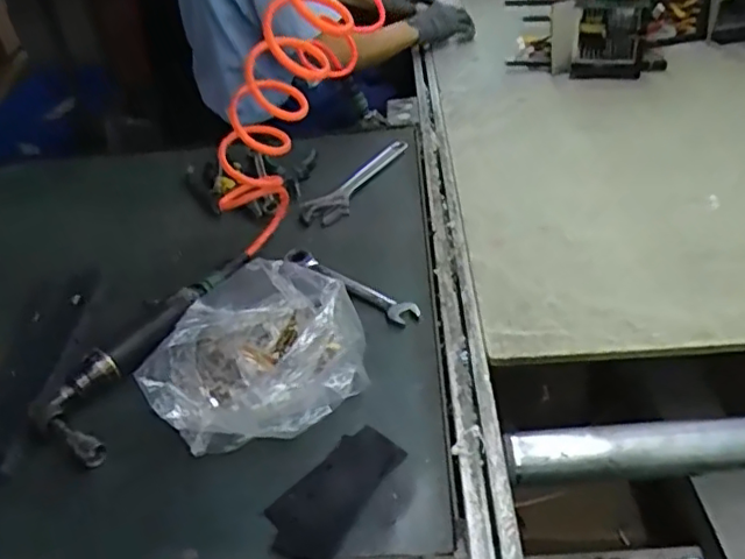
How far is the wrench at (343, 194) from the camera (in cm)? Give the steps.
Opposite edges: (300, 219), (407, 146)
Physical span across the line of sight: about 18.4 cm
Apparent span = sqrt((407 - 300)^2 + (219 - 146)^2) = 130 px
Focal length: about 680 px
Depth = focal length * physical span / apparent span = 680 * 18.4 / 130 = 96.2 cm
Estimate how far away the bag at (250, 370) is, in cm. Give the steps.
Opposite edges: (159, 416), (344, 286)
Physical span across the line of sight: about 21.3 cm
Apparent span = sqrt((344 - 159)^2 + (416 - 286)^2) = 226 px
Depth = focal length * physical span / apparent span = 680 * 21.3 / 226 = 64.1 cm
